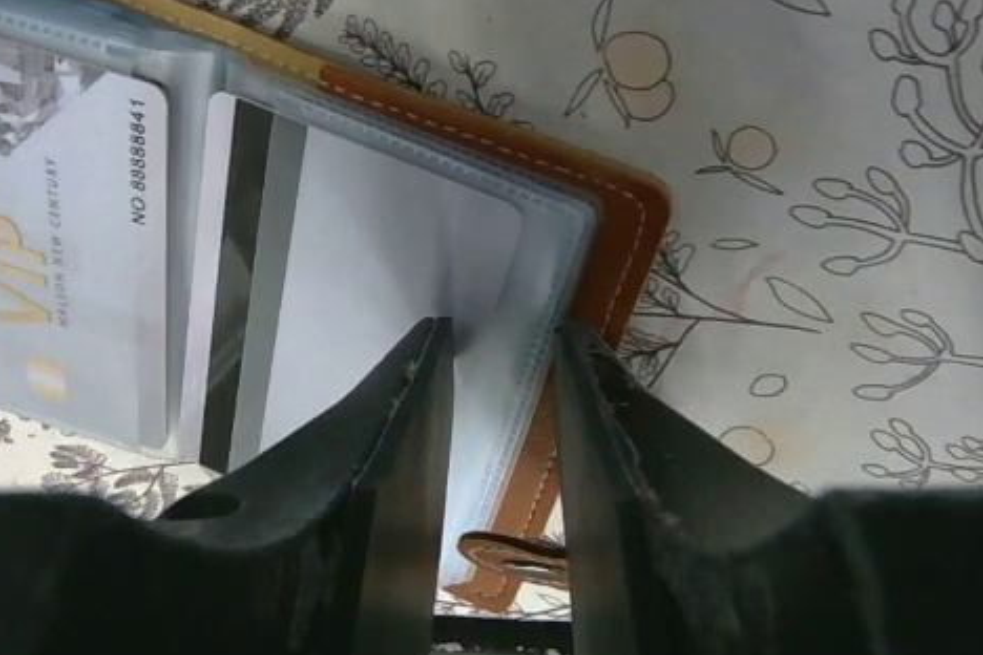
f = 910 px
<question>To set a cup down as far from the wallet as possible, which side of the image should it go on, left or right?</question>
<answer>right</answer>
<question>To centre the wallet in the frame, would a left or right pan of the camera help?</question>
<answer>left</answer>
